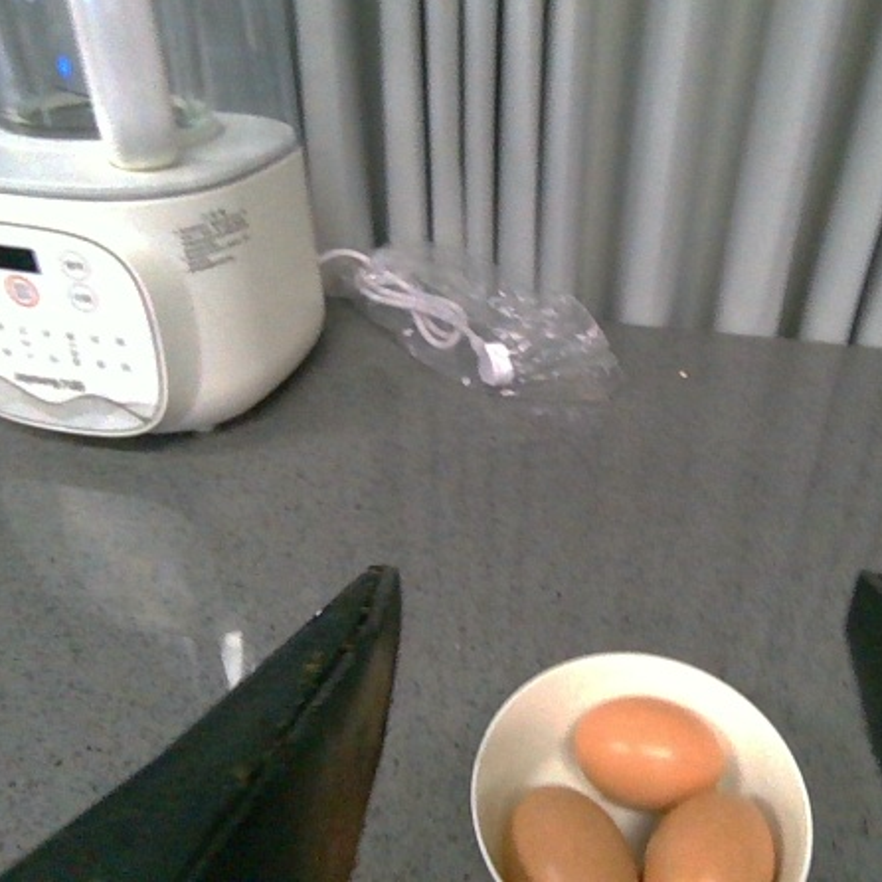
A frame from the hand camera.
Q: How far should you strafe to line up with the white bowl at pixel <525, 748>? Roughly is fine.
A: left 18 mm
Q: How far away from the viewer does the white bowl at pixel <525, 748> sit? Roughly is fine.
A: 302 mm
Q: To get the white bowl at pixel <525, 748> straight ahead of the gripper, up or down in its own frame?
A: down
